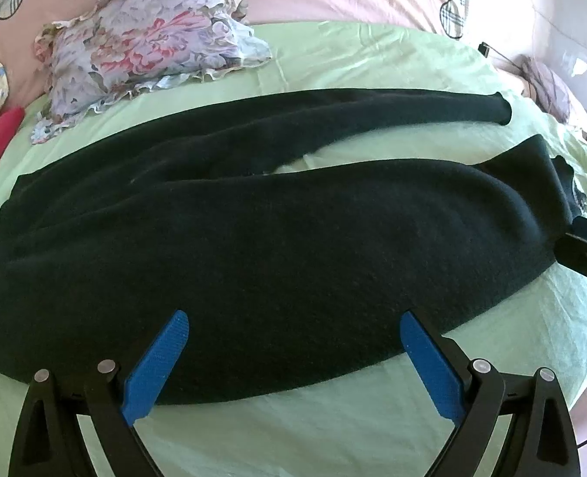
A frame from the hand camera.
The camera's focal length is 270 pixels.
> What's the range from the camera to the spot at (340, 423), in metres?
0.111 metres
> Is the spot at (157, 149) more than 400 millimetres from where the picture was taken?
nope
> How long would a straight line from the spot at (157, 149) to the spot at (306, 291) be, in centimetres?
20.0 centimetres
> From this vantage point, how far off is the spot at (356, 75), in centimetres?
33.8 centimetres
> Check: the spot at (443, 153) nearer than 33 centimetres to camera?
yep
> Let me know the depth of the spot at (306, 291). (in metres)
0.143 metres
